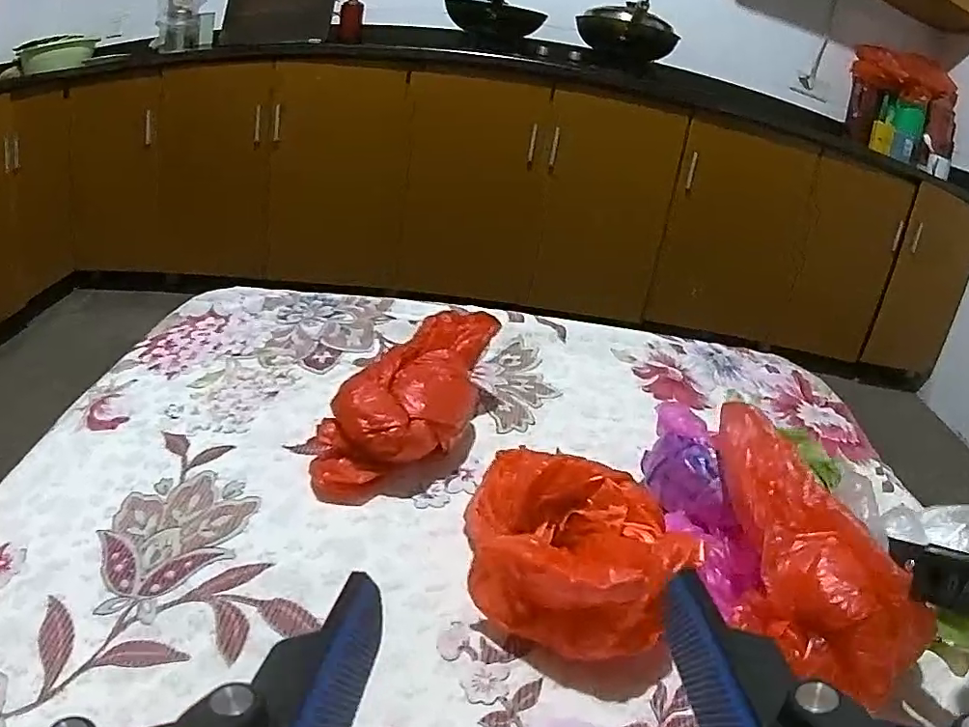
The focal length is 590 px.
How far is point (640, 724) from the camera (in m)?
0.192
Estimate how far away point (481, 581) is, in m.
0.209
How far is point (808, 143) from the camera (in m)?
1.407
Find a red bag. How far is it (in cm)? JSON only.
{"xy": [574, 560], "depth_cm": 19.6}
